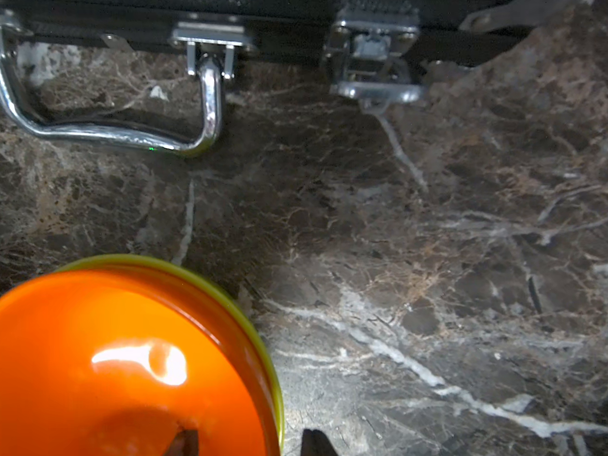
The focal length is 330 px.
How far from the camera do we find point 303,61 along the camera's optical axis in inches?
5.79

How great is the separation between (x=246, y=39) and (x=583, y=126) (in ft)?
0.467

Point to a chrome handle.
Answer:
(107, 129)

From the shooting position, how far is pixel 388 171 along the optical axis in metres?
0.158

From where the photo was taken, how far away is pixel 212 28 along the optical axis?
0.380ft

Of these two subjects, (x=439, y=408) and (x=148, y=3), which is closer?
(x=148, y=3)

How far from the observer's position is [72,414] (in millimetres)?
107

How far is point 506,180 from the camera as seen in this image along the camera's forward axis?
0.162 meters

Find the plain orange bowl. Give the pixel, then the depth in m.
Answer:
(96, 390), 0.113 m

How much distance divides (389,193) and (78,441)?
0.162 meters

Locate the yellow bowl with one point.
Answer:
(261, 348)

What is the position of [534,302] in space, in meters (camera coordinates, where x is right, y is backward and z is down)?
(0.101, -0.166, 0.032)

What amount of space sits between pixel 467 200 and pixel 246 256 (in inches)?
4.00

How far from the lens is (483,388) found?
168 mm

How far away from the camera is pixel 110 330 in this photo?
0.363ft

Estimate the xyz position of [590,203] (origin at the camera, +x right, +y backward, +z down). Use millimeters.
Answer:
(119, -165, -8)

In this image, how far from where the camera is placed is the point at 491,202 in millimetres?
162

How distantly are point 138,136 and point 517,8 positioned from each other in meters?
0.135

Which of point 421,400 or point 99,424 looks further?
point 421,400

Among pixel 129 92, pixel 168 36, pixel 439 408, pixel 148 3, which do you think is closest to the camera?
pixel 148 3
